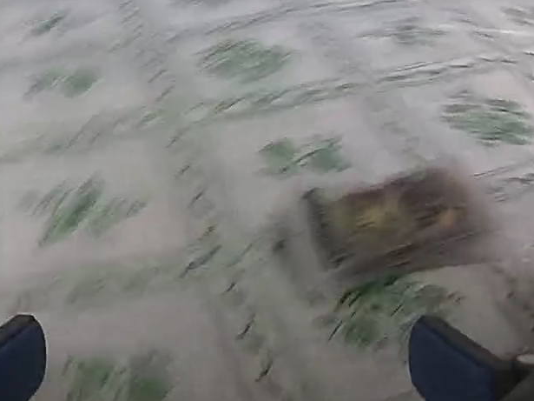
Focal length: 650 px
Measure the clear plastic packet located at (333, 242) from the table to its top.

1.9 cm

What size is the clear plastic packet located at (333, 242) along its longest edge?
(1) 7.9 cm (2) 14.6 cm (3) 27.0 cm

(1)

